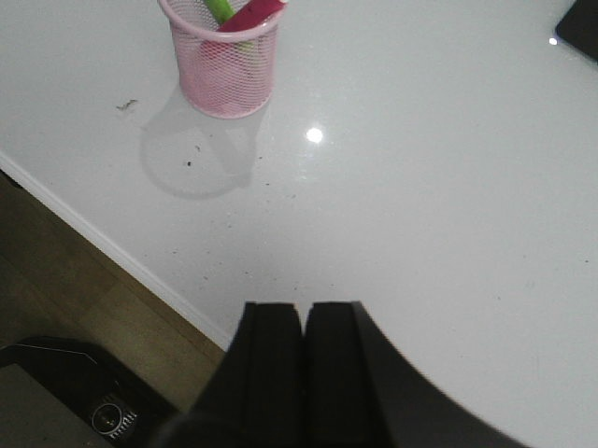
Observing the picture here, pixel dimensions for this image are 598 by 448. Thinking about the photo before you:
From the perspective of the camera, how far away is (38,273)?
103.2cm

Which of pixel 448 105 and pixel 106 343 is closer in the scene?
pixel 448 105

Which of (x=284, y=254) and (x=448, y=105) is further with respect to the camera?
(x=448, y=105)

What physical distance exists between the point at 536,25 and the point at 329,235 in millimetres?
323

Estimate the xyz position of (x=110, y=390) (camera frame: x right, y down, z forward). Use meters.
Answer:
(-0.382, 0.366, 0.956)

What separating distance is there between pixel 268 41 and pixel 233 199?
120 millimetres

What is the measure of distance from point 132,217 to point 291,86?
0.177 metres

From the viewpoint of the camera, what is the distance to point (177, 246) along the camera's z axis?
13.48 inches

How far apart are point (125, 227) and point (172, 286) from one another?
0.058 m

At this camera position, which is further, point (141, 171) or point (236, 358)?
point (141, 171)

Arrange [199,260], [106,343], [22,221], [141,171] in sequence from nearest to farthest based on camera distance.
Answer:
1. [199,260]
2. [141,171]
3. [106,343]
4. [22,221]

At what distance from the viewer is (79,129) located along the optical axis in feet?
1.213

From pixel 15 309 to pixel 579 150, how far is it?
1.072m

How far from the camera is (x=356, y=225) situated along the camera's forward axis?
365mm

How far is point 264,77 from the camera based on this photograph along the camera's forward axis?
36.4 cm

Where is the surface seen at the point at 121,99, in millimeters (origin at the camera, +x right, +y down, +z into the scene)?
(-145, -95, 384)

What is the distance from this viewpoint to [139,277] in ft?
1.086

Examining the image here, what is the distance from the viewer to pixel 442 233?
1.216ft

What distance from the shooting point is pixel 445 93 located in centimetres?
42.5

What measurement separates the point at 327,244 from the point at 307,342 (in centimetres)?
25.6

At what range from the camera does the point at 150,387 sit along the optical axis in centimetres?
97.4

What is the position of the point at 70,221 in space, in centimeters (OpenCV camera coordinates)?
(-16.6, 0.6, 34.2)

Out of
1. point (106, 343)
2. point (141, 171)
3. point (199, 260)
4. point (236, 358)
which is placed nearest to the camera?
point (236, 358)
